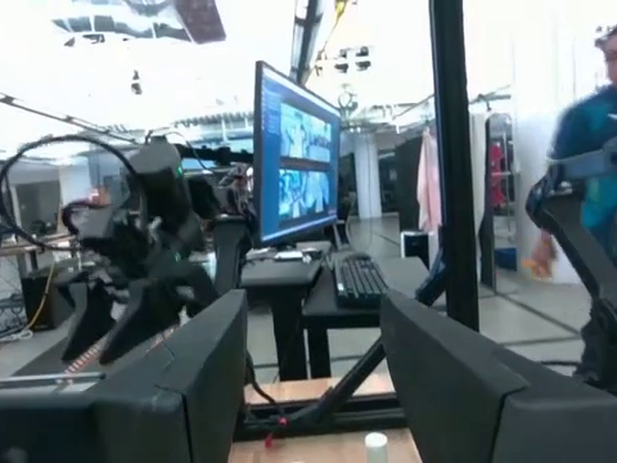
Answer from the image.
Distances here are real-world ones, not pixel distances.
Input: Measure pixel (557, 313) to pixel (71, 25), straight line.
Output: 4.91 m
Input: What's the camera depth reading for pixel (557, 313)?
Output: 3.35 m
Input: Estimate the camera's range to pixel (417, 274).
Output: 1.22 m
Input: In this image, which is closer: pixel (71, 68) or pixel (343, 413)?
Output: pixel (343, 413)
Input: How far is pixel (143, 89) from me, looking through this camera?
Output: 4.62 m
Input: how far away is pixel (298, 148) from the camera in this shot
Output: 1.13 m
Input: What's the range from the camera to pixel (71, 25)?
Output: 3.75 m
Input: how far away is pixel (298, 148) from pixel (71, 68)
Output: 4.07 m
